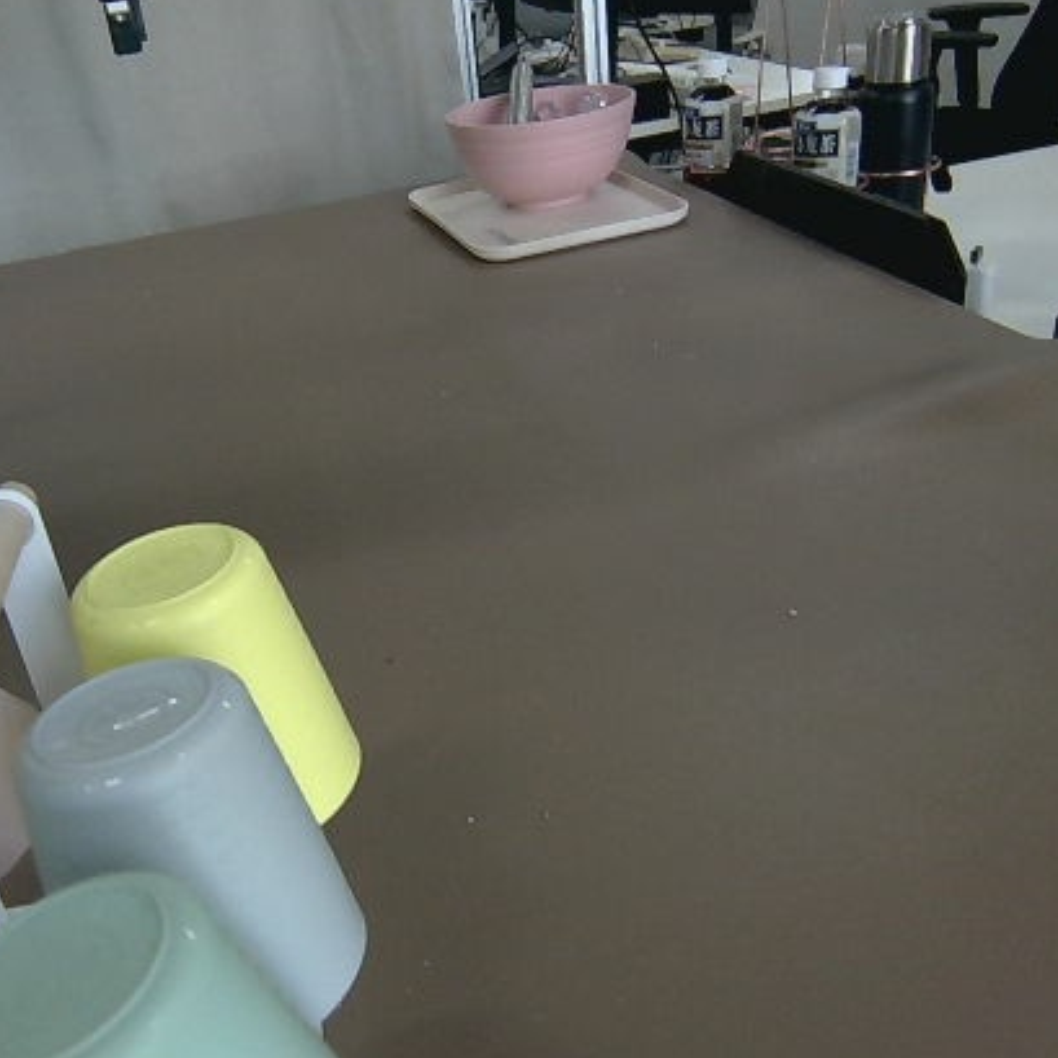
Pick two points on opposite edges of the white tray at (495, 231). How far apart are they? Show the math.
Physical size ≈ 25.5 cm
Edges: (434, 222), (687, 209)
Size in the image = sqrt((687 - 434)^2 + (222 - 209)^2) = 253 px
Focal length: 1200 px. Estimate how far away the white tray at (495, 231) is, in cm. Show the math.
Distance from the camera = focal length * physical size / size in the image = 1200 * 25.5 / 253 = 120.9 cm
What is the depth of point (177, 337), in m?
1.055
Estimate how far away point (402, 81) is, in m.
1.926
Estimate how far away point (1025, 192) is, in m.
1.432
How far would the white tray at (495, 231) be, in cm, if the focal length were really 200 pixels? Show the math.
Distance from the camera = focal length * physical size / size in the image = 200 * 25.5 / 253 = 20.2 cm
